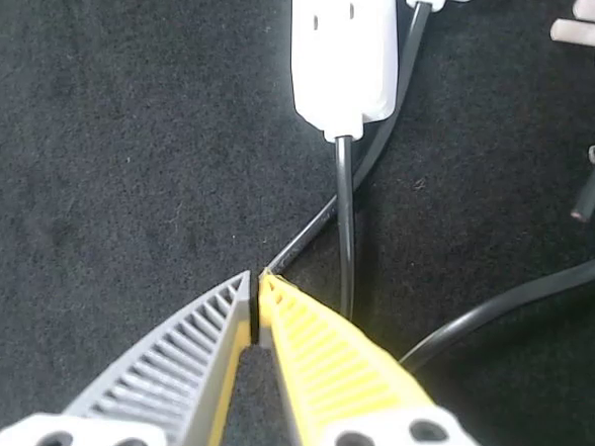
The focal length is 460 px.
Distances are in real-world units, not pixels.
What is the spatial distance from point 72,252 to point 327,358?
0.126 m

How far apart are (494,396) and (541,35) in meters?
0.110

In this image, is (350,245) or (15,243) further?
(15,243)

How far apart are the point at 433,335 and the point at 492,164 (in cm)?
5.5

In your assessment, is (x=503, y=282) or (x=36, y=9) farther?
(x=36, y=9)

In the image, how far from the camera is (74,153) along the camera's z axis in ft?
0.609

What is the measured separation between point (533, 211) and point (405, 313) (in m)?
0.047

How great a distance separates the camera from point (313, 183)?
0.514ft

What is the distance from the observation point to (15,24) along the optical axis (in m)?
0.208

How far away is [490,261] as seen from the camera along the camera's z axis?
5.44 inches

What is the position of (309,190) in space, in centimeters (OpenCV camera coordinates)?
(0.4, -1.1, 15.7)

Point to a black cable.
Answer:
(308, 234)

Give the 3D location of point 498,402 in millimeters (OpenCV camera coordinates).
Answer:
(56, 50, 132)

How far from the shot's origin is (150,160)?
17.5 centimetres

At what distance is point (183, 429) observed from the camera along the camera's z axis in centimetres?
7.7

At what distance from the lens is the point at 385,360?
0.094 meters

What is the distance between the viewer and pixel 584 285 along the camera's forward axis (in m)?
0.131

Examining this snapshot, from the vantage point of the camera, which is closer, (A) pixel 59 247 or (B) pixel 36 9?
(A) pixel 59 247
